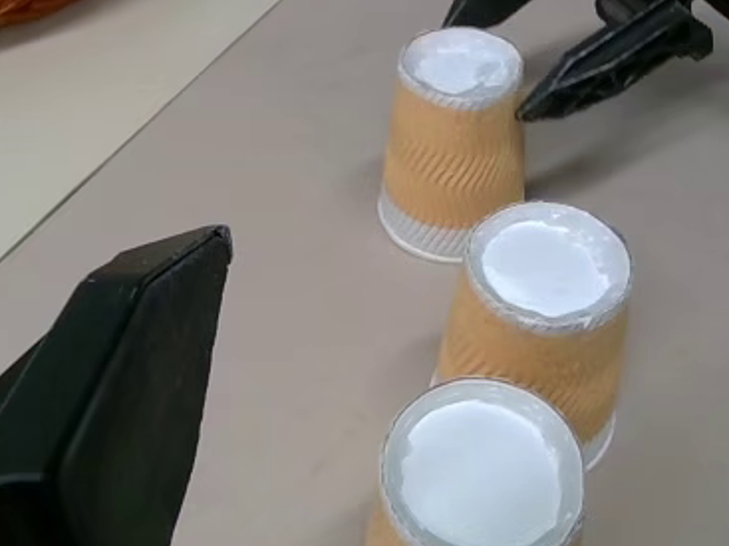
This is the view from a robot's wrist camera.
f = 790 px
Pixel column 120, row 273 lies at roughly 8.1 centimetres from the camera.
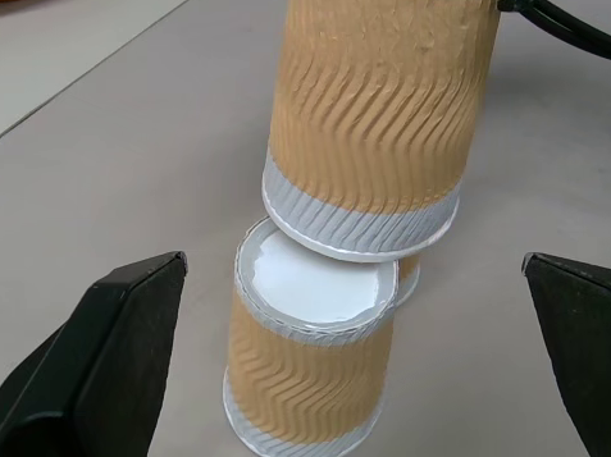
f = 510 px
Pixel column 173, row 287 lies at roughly 9.6 centimetres from the camera.
